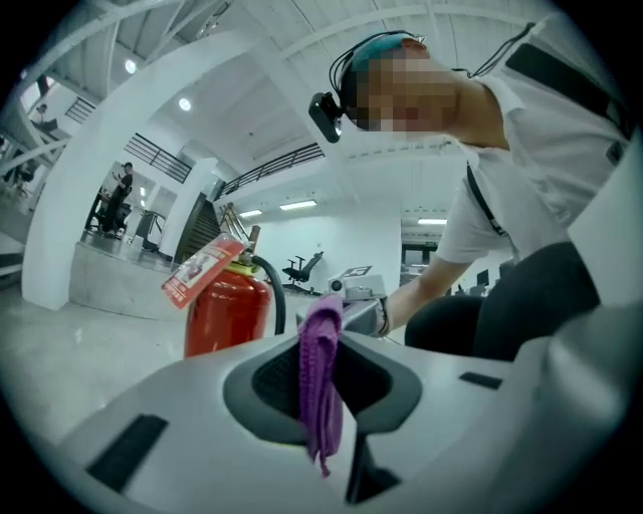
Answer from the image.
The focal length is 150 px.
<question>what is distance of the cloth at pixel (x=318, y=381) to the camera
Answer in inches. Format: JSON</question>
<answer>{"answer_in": 3.1}</answer>
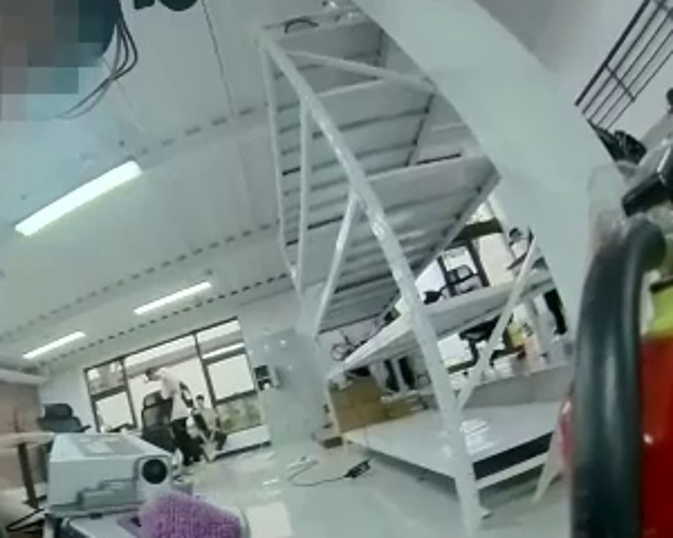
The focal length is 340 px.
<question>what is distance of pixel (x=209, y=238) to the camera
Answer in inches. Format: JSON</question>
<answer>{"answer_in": 167.6}</answer>
